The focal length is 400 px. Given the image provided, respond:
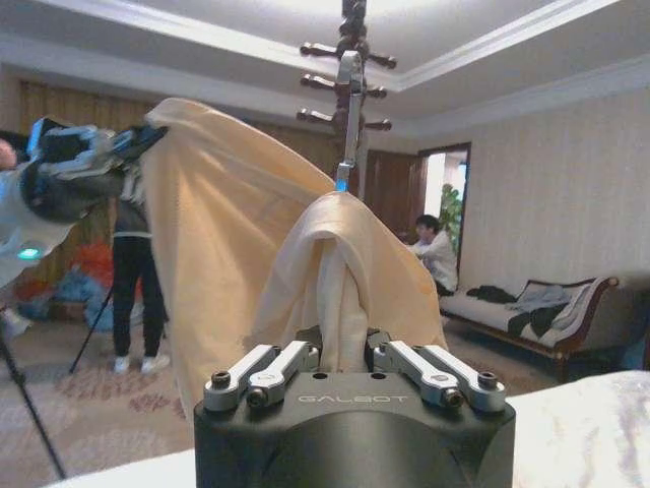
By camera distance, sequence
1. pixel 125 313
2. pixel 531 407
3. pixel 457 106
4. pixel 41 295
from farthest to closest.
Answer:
pixel 457 106 → pixel 41 295 → pixel 125 313 → pixel 531 407

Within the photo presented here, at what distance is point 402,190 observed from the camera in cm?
531.4

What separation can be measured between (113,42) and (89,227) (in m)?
1.935

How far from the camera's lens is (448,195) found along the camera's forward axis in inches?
197.28

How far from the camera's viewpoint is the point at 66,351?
2.800 m

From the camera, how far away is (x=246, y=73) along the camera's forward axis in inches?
155.57

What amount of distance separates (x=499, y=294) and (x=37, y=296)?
14.236ft

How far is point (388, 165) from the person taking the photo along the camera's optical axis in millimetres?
5216

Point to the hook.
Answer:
(347,102)

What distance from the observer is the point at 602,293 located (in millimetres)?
2589

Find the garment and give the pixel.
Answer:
(306, 264)

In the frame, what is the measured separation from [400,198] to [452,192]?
68.3 cm

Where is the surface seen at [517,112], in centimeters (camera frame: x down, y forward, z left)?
(-137.8, 402.8, -201.7)

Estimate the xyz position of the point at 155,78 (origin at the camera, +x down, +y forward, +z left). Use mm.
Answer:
(-1700, 3980, 1660)

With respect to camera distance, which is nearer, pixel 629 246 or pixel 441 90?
pixel 629 246

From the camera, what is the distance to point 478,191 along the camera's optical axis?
14.622ft

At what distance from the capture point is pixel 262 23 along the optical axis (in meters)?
3.136

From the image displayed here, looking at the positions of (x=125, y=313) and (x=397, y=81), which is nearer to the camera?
(x=125, y=313)

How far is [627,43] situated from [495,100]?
4.833ft
